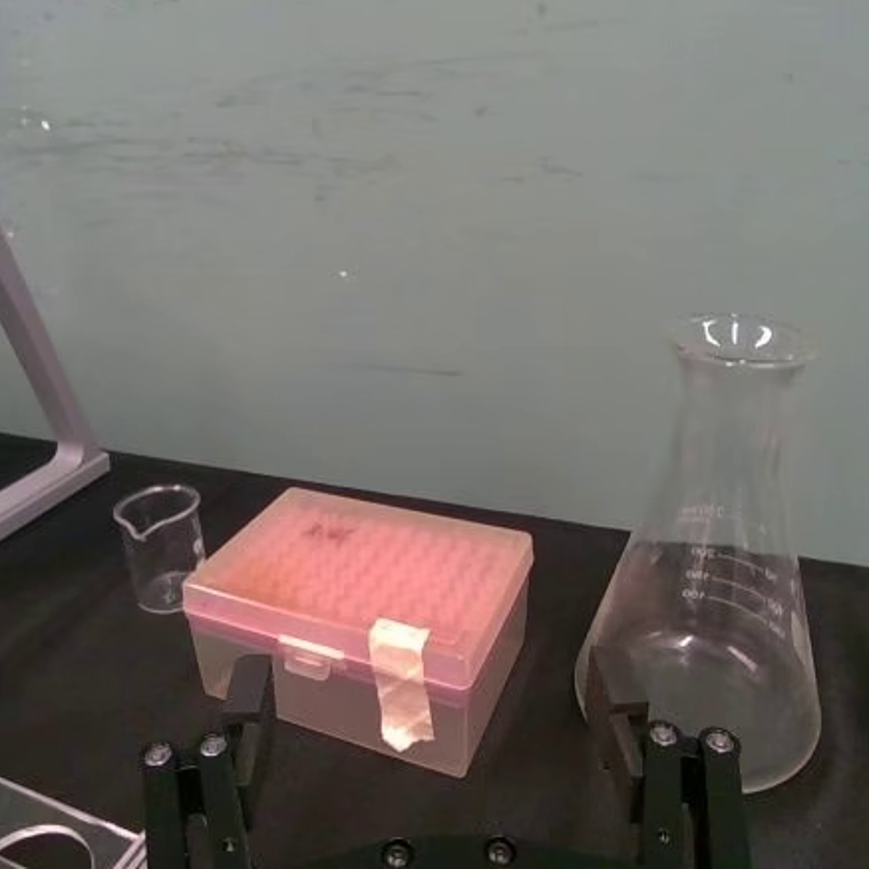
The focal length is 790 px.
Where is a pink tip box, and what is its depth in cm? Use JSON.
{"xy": [386, 611], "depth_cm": 28.1}
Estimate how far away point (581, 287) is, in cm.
63.1
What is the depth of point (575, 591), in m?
0.367
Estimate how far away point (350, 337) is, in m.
0.733
